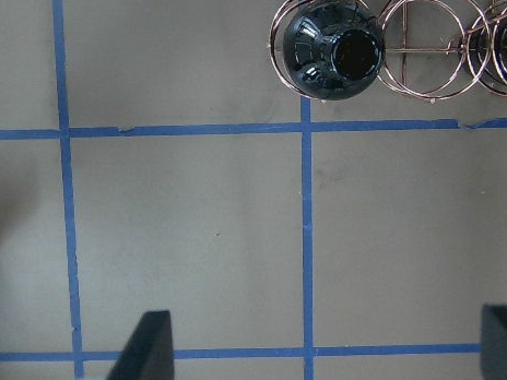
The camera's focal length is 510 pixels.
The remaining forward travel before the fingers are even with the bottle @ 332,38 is 0.11 meters.
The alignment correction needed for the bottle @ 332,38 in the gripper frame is 0.01 meters right and 0.10 meters up.
